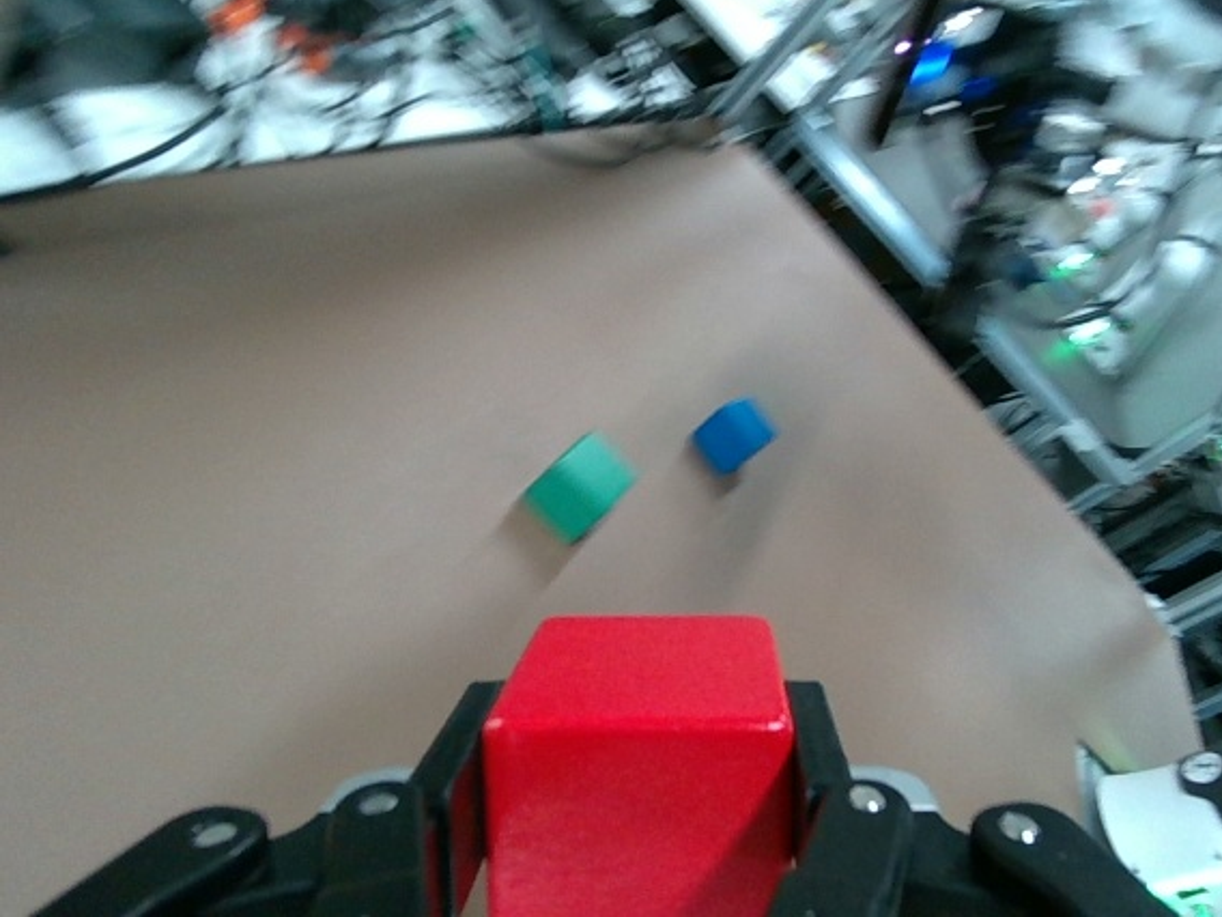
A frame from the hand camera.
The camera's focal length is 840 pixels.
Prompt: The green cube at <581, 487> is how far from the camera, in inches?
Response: I'd estimate 22.6 in.

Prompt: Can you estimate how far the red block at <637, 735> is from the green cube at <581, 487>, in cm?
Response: 45.1 cm

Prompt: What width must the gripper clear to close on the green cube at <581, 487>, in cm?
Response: Best guess: 5.0 cm.

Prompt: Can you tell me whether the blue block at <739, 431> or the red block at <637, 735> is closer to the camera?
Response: The red block, it seems.

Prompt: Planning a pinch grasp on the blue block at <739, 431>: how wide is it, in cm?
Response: About 7.0 cm.

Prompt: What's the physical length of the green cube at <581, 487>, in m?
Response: I'd say 0.071 m.

